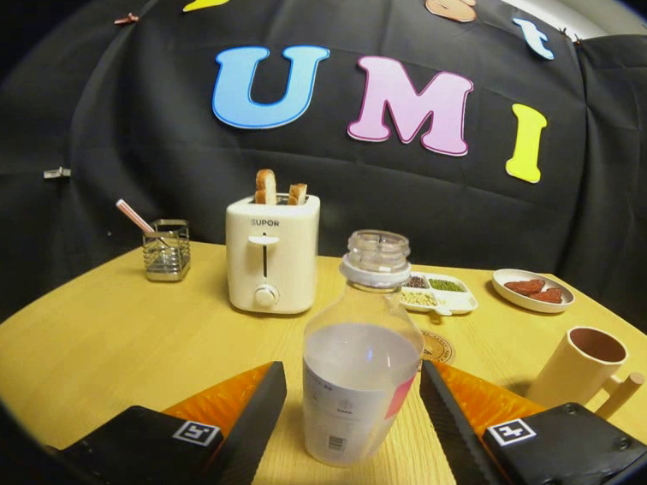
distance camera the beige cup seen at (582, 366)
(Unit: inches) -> 6.5 in
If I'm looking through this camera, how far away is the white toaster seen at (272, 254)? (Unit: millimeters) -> 332 mm
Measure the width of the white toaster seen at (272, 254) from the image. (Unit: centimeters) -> 11.7 cm
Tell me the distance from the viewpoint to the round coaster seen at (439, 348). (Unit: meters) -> 0.336 m
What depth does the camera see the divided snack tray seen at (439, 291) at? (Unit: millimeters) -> 496 mm
